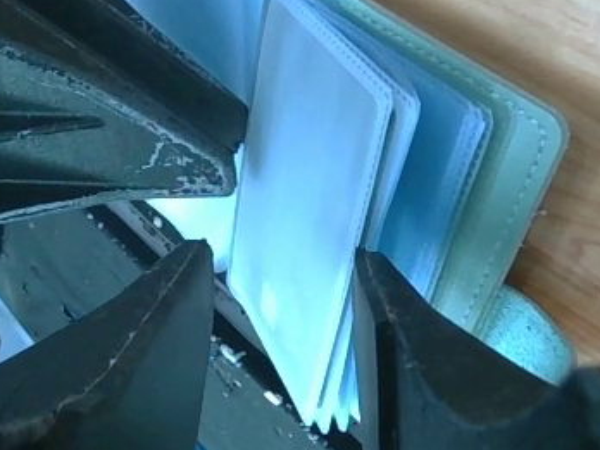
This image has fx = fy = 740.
Determine whether the spot at pixel (178, 78) or the spot at pixel (554, 269) is closer to the camera.
(A) the spot at pixel (554, 269)
(B) the spot at pixel (178, 78)
Answer:
(A)
Kindly provide the distance between the spot at pixel (40, 137) and the spot at pixel (159, 88).
(A) 1 centimeter
(B) 3 centimeters
Answer:
(B)
Which is closer: the spot at pixel (19, 299), the spot at pixel (225, 319)?
(A) the spot at pixel (19, 299)
(B) the spot at pixel (225, 319)
Answer:
(B)
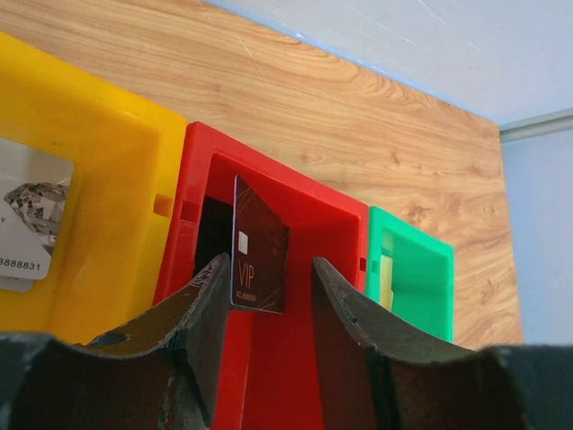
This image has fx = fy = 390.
Determine whether the spot at pixel (470, 67) or the spot at pixel (464, 302) is closer to the camera.
(A) the spot at pixel (470, 67)
(B) the spot at pixel (464, 302)
Answer:
(A)
Kindly provide the distance between the spot at pixel (185, 262) and the spot at pixel (227, 170).
(A) 3 centimeters
(B) 9 centimeters
(C) 5 centimeters
Answer:
(C)
Which is closer: the spot at pixel (185, 262), the spot at pixel (420, 81)?
(A) the spot at pixel (185, 262)
(B) the spot at pixel (420, 81)
Answer:
(A)
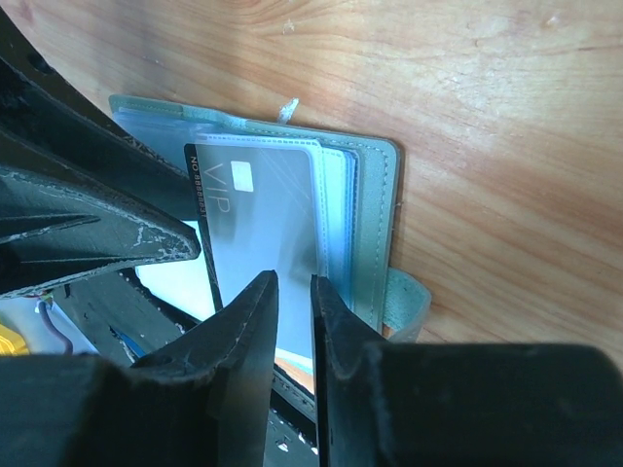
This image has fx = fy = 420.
Determine whether the spot at pixel (159, 413) or the spot at pixel (368, 94) is closer to the camera.
(A) the spot at pixel (159, 413)
(B) the spot at pixel (368, 94)
Answer:
(A)
Kindly provide the distance between the spot at pixel (201, 53) and the spot at pixel (66, 70).
(A) 13 centimeters
(B) 22 centimeters
(C) 7 centimeters
Answer:
(A)
Which is closer: the spot at pixel (66, 70), the spot at pixel (201, 53)?
(A) the spot at pixel (66, 70)
(B) the spot at pixel (201, 53)
Answer:
(B)
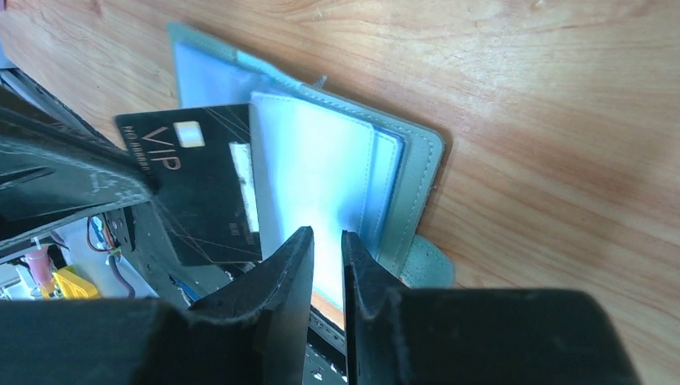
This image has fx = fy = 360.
Determine whether the spot at pixel (659, 164) or the spot at pixel (233, 234) is closer to the camera.
(A) the spot at pixel (233, 234)
(B) the spot at pixel (659, 164)
Answer:
(B)
Kindly provide the distance between the spot at pixel (659, 164) and the spot at pixel (449, 83).
(A) 9 centimeters
(B) 6 centimeters
Answer:
(B)
Which is closer: the spot at pixel (215, 70), the spot at pixel (323, 134)?
(A) the spot at pixel (323, 134)
(B) the spot at pixel (215, 70)
Answer:
(A)
